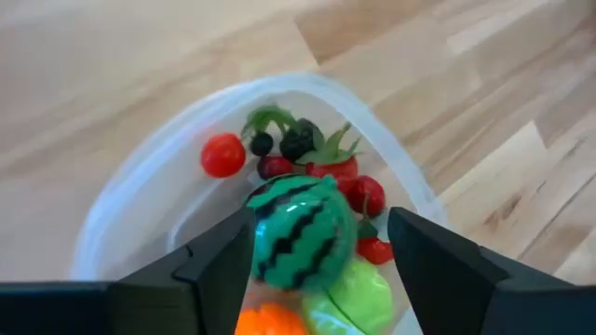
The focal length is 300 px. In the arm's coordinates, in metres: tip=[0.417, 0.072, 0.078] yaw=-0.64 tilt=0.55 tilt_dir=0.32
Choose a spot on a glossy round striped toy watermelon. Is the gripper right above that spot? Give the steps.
Glossy round striped toy watermelon: at (300, 233)
Where the gripper would land: (314, 220)
Gap right in the picture ≈ -0.006 m
Gap up in the picture ≈ -0.005 m
Picture right, in the arm's axes = (cos(yaw), sin(yaw)) = (cos(-0.64), sin(-0.64)) = (0.802, -0.597)
Picture up, in the arm's axes = (-sin(yaw), cos(yaw)) = (0.597, 0.802)
Move = gap right × picture right + gap up × picture up = -0.006 × (0.802, -0.597) + (-0.005) × (0.597, 0.802) = (-0.008, 0.000) m
Goal = tip + move = (0.417, 0.072) + (-0.008, 0.000) = (0.409, 0.072) m
Length of the move = √((-0.008)² + 0.000²) = 0.008 m
Lined up (within 0.02 m)? 0.008 < 0.02, so yes
